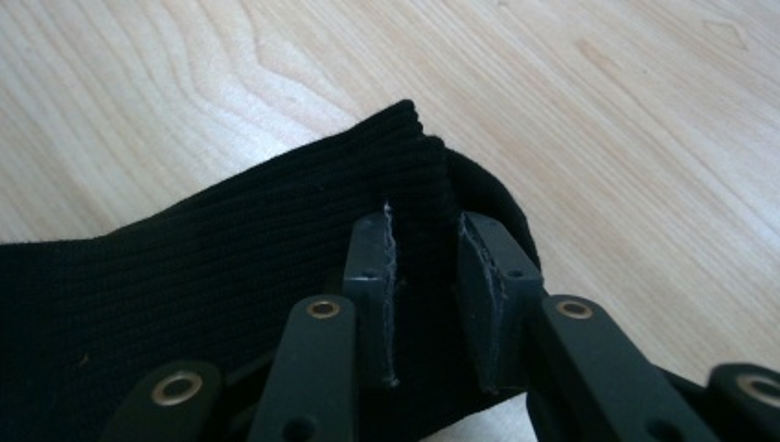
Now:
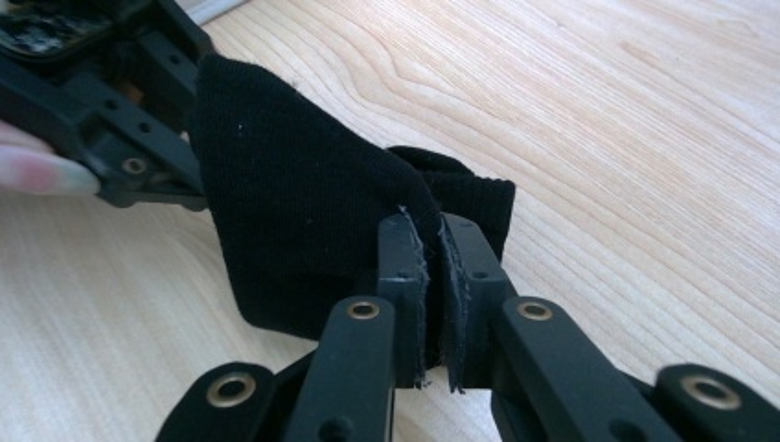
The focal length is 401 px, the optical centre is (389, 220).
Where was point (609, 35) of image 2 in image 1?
[564, 27]
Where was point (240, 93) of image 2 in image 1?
out of view
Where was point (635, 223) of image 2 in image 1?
hidden
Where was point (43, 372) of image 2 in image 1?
out of view
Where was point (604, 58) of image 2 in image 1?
[552, 60]
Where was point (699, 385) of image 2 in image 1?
on the gripper
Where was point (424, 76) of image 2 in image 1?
[296, 66]
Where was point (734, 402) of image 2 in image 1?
on the gripper
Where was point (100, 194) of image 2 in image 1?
moved
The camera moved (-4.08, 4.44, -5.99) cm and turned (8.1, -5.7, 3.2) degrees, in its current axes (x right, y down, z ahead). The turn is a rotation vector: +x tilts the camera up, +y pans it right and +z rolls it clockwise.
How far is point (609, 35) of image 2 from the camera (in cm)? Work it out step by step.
Same point in image 1: (564, 27)
Lens distortion: small
Corrected for the turn = (564, 27) rotated by (-8.1, 5.7, -3.2) degrees = (592, 75)
Shift in y = 75 - 35 = 40 px
Pixels from centre = 75 - 220 = -145 px
Depth = (focal length * move down - pixels from centre * move ahead) / shift = (401 * 4.44 - (-145) * (-5.99)) / 40 = (1780.44 - 868.55) / 40 = 911.89 / 40 = 22.8 cm
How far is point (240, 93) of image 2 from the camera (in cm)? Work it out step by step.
Same point in image 1: out of view, so can't triangulate
Depth by eye ≈ 8.4 cm
